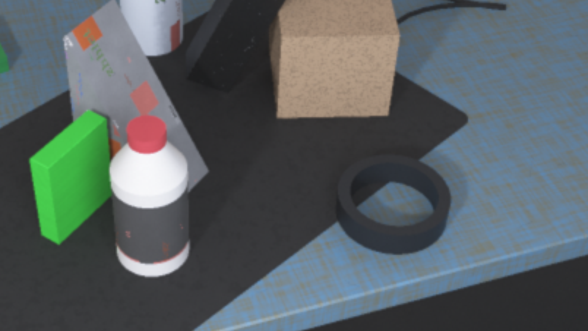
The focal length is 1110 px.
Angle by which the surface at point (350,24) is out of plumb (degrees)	90
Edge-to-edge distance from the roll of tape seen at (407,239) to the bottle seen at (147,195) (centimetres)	13
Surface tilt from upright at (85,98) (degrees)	0
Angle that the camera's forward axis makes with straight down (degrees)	46
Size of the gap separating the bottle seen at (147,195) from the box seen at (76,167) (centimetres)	4
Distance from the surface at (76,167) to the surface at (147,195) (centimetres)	9
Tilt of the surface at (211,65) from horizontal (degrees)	90
